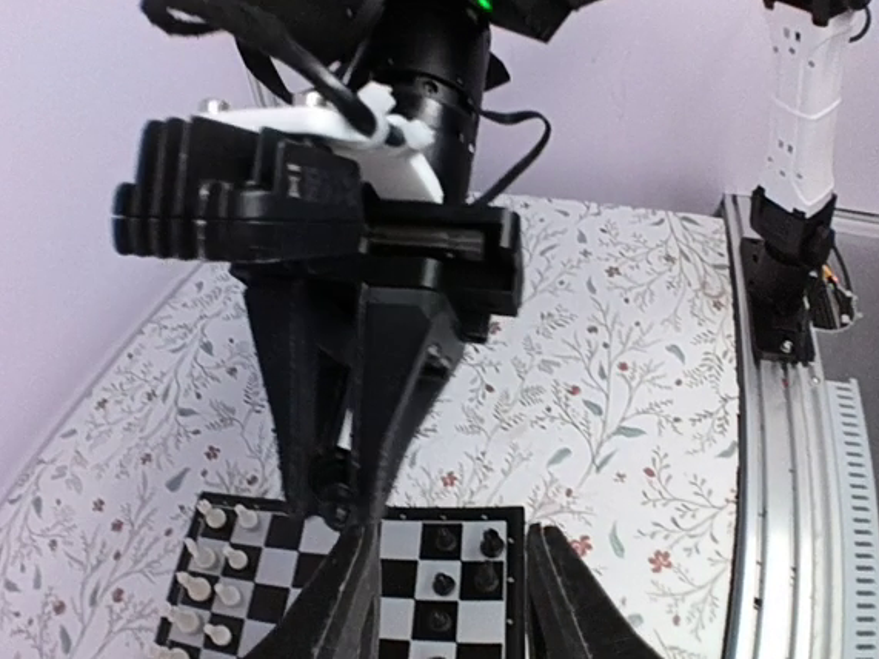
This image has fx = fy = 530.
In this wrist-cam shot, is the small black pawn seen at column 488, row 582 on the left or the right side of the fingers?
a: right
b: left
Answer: a: right
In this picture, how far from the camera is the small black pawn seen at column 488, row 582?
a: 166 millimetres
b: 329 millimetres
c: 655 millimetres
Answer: b: 329 millimetres
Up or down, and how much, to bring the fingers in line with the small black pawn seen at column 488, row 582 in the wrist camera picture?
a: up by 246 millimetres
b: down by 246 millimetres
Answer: b: down by 246 millimetres
